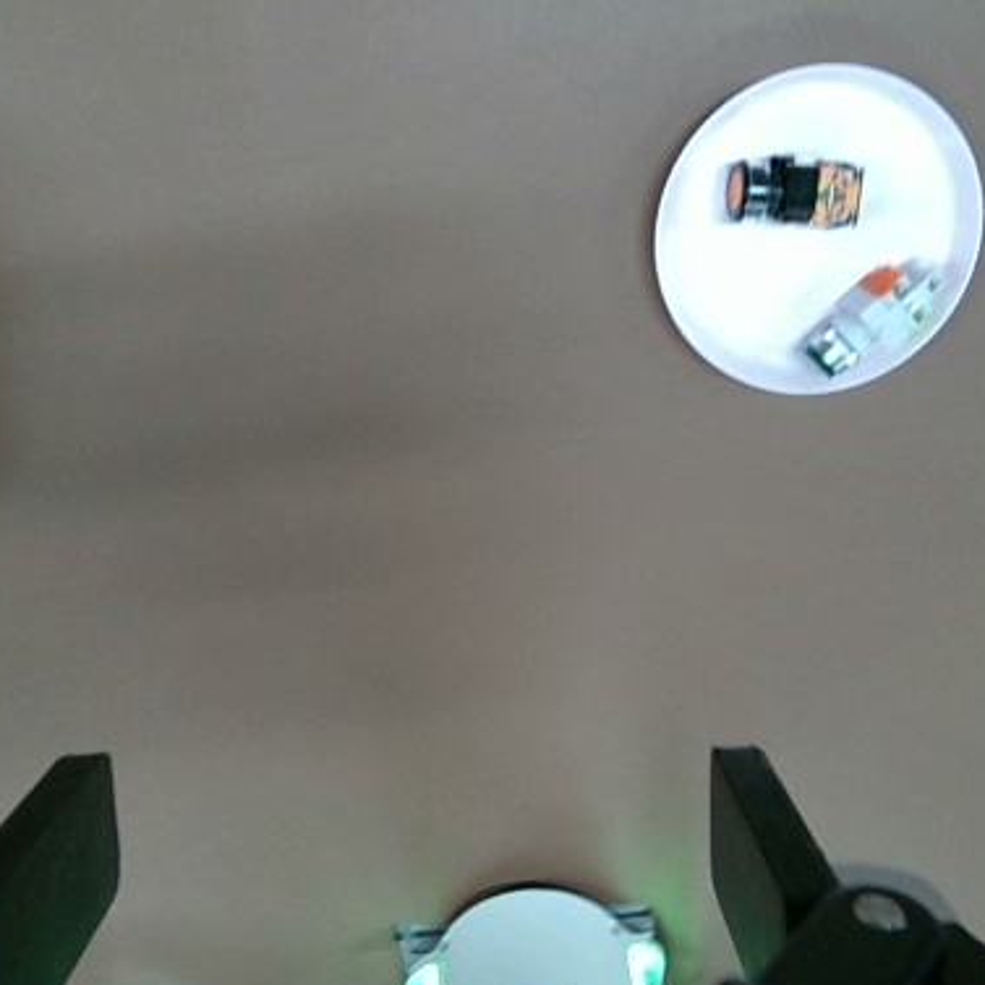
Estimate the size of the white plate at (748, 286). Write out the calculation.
Actual size ≈ 18.4 cm
Opposite edges: (819, 66), (819, 393)
Size in pixels = 393 − 66 = 327 px
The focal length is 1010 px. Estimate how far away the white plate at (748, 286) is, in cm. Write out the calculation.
Depth = focal length × actual size ÷ size in pixels = 1010 × 18.4 ÷ 327 = 56.8 cm
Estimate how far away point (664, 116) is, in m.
0.565
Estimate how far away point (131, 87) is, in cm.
56.0
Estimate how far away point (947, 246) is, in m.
0.578
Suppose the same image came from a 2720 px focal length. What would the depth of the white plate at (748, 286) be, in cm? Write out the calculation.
Depth = focal length × actual size ÷ size in pixels = 2720 × 18.4 ÷ 327 = 153.1 cm
